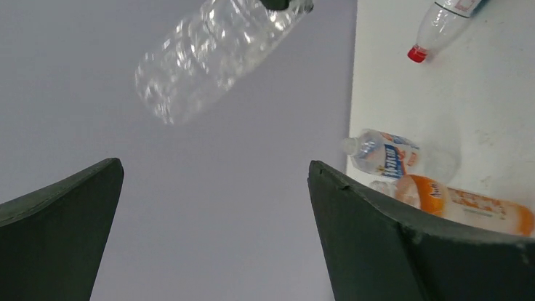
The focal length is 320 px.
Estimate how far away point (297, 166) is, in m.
0.78
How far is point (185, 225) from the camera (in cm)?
68.2
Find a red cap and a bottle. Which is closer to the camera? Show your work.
Red cap: at (418, 53), depth ≈ 60.8 cm
Bottle: at (384, 153), depth ≈ 48.5 cm
Compare the depths: 48.5 < 60.8
Answer: bottle
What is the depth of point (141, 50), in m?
0.73
